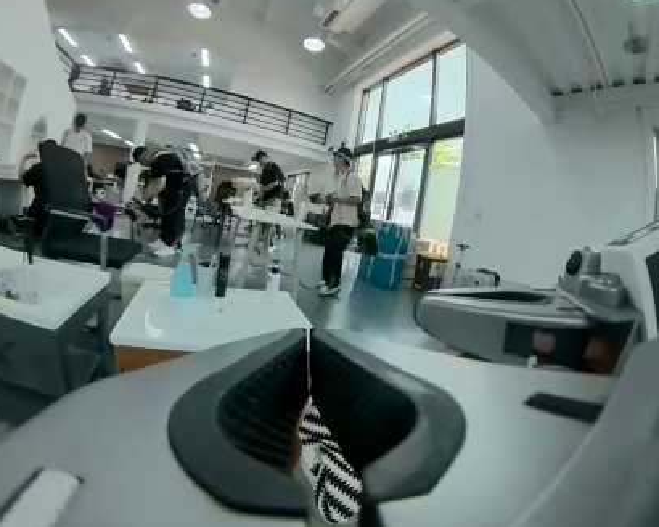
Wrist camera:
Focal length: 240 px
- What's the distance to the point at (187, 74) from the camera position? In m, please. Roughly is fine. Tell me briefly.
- The point at (187, 74) is at a depth of 5.8 m.
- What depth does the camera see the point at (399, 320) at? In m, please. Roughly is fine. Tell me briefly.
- The camera sees the point at (399, 320) at a depth of 2.4 m.
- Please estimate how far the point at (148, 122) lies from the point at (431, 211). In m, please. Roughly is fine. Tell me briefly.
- The point at (148, 122) and the point at (431, 211) sit about 6.5 m from each other.
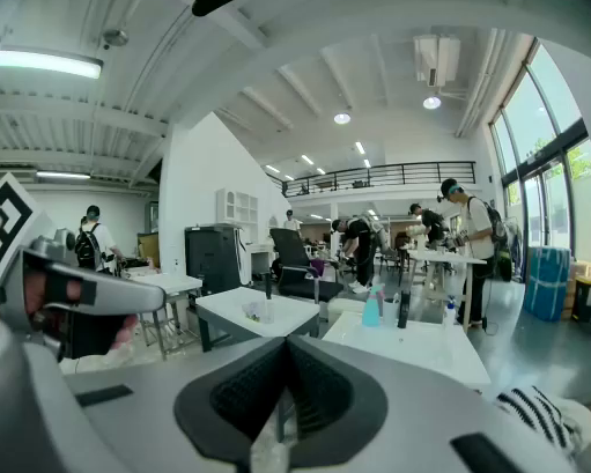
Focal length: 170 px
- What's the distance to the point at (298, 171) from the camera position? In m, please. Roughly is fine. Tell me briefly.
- The point at (298, 171) is at a depth of 9.7 m.
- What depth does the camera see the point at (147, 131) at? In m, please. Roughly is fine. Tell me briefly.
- The camera sees the point at (147, 131) at a depth of 1.7 m.
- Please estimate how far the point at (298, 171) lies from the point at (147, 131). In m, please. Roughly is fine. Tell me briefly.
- The point at (298, 171) and the point at (147, 131) sit about 8.6 m from each other.
